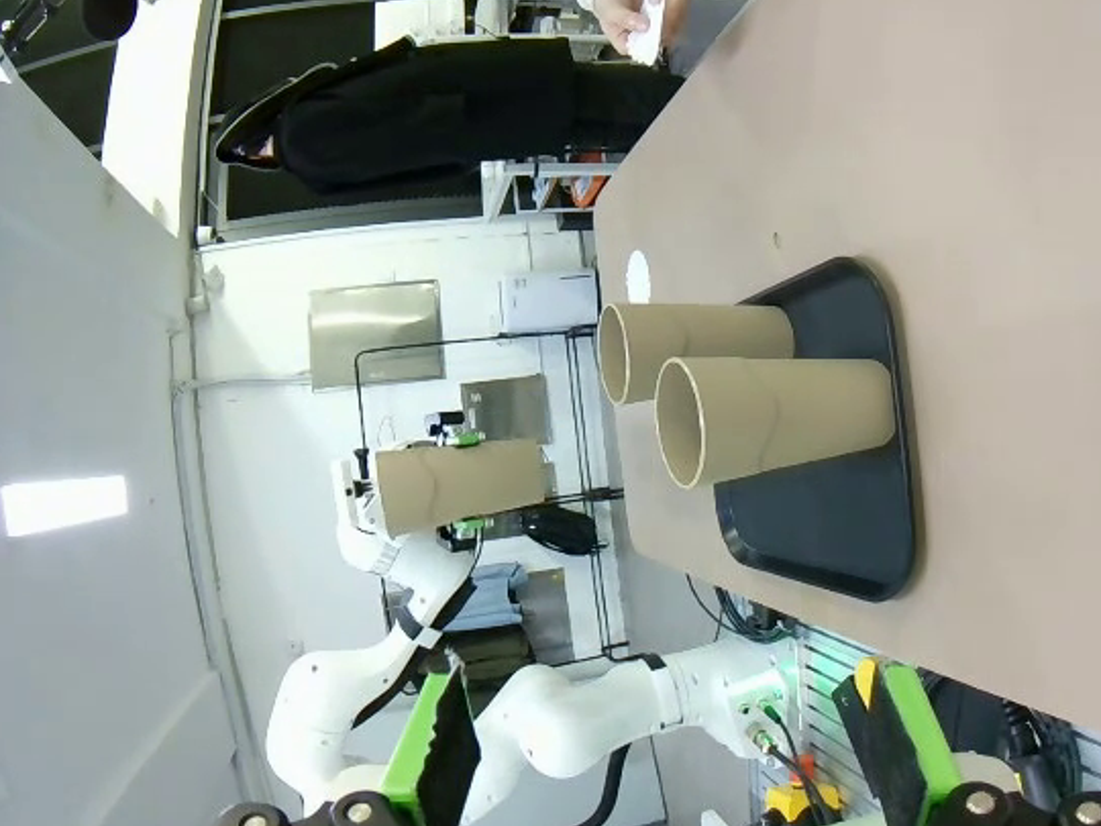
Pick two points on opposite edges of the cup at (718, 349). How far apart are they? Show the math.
Actual size ~ 16.9 cm
Edge pixels: (600, 355), (794, 346)
Apparent size = sqrt((794 - 600)**2 + (355 - 346)**2) = 194 px
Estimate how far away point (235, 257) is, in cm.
382.2
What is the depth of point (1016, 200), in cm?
36.9
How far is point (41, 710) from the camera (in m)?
1.86
